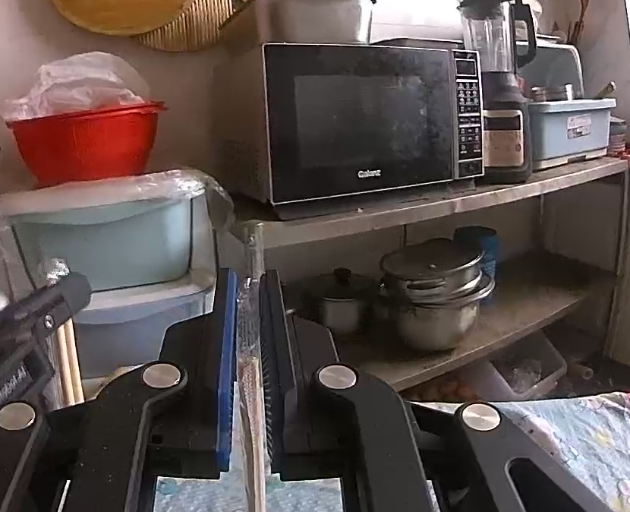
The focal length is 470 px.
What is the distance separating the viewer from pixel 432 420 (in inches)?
2.95

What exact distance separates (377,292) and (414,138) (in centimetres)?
41.5

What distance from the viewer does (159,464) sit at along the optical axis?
0.219ft

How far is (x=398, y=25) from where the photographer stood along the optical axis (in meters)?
1.153

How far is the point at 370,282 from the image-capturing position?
3.716 feet

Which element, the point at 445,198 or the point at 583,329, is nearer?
the point at 445,198

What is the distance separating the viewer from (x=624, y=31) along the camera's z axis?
126.3 cm

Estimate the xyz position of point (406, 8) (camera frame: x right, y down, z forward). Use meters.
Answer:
(0.276, -0.670, 1.152)

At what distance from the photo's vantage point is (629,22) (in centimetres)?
123.3

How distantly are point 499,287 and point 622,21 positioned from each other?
1.054m

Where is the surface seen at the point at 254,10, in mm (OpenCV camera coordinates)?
(-94, -409, 700)

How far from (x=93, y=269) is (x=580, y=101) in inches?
47.77

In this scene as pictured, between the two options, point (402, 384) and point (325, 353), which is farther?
point (402, 384)

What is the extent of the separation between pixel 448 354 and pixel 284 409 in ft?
3.226

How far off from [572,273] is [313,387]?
150.6 centimetres

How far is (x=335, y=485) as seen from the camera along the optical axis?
0.473 meters

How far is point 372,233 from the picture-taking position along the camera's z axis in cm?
123.4

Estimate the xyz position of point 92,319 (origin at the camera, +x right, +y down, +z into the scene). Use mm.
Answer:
(-340, 110, 665)

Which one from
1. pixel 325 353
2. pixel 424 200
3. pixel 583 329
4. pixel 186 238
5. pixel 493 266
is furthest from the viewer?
pixel 583 329

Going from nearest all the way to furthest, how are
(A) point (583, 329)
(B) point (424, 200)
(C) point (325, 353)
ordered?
1. (C) point (325, 353)
2. (B) point (424, 200)
3. (A) point (583, 329)

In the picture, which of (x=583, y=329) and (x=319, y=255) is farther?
(x=583, y=329)

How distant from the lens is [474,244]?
1.042 metres

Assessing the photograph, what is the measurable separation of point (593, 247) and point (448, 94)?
89.0 cm
